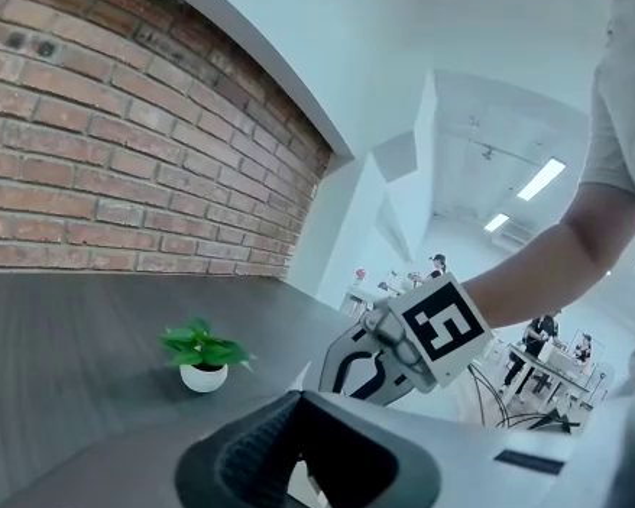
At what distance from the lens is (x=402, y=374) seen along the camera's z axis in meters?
0.197

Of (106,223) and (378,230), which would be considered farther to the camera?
(378,230)

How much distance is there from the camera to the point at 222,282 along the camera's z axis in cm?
64.7

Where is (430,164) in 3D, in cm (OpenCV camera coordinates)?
(150.3, -121.4, 273.7)

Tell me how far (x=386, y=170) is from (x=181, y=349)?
4.027 feet

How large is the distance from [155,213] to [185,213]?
87mm

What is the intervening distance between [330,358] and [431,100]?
4.625 feet

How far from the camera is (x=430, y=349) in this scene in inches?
6.59

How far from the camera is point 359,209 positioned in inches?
42.42

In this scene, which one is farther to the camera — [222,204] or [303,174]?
[303,174]

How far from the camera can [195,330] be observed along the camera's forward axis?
237mm

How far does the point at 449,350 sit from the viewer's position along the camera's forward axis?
16.0cm

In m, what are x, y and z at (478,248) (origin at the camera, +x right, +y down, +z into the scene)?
(3.298, -0.193, 4.053)

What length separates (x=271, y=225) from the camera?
0.863 meters

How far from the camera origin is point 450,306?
165 millimetres

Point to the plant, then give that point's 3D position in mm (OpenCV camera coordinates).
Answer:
(204, 348), at (-132, 109, 221)

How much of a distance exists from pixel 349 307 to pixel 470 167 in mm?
2889

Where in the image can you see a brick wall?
(49, 157)

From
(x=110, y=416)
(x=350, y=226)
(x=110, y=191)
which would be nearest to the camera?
(x=110, y=416)
